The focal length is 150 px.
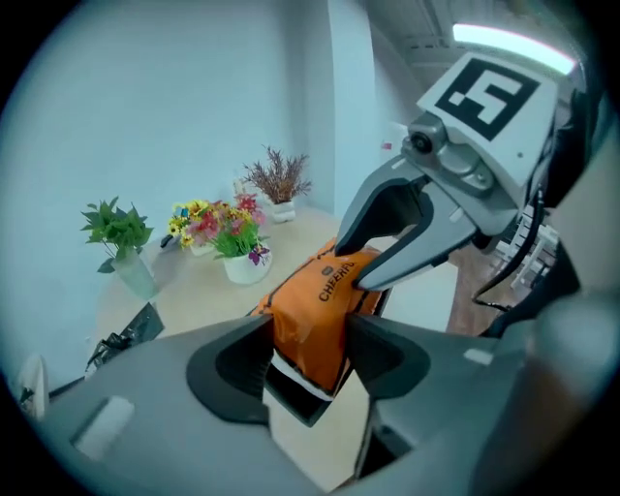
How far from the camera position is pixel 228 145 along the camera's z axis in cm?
62.2

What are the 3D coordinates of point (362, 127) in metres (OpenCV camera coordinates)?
(0.392, -0.864, 0.851)

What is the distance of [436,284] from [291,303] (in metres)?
0.381

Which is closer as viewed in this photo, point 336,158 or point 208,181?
point 208,181

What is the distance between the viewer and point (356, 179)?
1.045 m

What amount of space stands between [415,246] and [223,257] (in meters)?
0.331

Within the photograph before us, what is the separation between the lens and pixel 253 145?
2.329 feet

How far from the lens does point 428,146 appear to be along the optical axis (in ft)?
0.260

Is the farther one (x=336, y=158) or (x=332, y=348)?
(x=336, y=158)

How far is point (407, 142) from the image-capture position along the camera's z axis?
0.329 ft

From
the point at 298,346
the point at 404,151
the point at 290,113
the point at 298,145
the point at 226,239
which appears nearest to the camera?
the point at 298,346

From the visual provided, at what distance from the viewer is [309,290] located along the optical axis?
0.108 meters

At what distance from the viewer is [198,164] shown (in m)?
0.569

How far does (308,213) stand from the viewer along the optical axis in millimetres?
638

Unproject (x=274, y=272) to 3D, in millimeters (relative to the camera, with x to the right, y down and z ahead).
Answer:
(-86, 67, 360)

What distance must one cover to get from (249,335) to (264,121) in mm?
1007

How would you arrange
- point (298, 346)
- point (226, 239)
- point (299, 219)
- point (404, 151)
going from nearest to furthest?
point (298, 346)
point (404, 151)
point (226, 239)
point (299, 219)

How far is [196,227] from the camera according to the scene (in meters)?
0.220

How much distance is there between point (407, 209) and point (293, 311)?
0.153 m

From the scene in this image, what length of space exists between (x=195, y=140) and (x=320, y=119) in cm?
74.2

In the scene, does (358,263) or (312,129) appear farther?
(312,129)

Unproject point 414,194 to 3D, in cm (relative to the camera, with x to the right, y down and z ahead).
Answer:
(9.7, -4.8, 11.3)

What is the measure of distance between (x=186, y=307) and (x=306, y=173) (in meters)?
1.076
